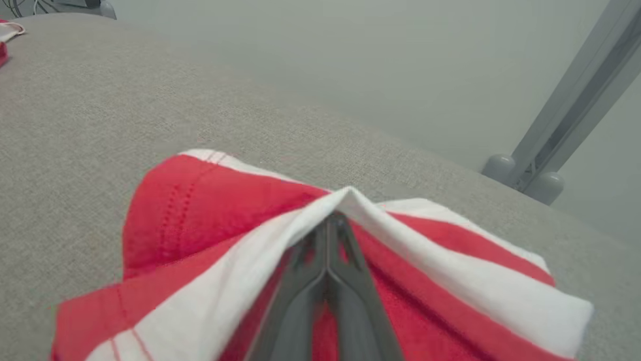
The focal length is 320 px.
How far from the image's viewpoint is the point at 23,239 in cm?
16.1

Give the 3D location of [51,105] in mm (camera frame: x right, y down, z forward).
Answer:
(-207, -58, 247)

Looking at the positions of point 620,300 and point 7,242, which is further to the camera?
point 620,300

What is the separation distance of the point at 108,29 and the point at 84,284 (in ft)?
1.19

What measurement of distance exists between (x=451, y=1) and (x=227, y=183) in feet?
1.45

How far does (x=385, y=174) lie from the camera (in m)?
0.24

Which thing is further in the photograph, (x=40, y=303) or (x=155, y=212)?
(x=40, y=303)

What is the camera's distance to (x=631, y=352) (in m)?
0.15

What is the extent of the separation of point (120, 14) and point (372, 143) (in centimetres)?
82.6

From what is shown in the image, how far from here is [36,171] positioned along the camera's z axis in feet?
0.64

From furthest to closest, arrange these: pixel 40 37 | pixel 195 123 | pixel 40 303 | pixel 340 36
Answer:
pixel 340 36 → pixel 40 37 → pixel 195 123 → pixel 40 303

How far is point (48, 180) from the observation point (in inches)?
7.51

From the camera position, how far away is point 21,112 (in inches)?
9.38

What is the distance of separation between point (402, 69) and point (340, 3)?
138mm

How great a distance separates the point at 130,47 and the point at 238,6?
0.31m

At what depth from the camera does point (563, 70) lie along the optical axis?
0.41m

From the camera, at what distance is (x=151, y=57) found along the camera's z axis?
33.8 cm

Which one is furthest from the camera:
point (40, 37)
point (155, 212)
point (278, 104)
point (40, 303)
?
point (40, 37)

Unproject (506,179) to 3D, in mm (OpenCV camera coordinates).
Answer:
(297, -1, 511)

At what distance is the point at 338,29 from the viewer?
0.53 metres

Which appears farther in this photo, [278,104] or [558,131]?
[558,131]

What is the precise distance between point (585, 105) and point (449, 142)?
0.600 ft

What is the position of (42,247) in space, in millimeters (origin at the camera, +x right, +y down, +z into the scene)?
(-140, 34, 158)
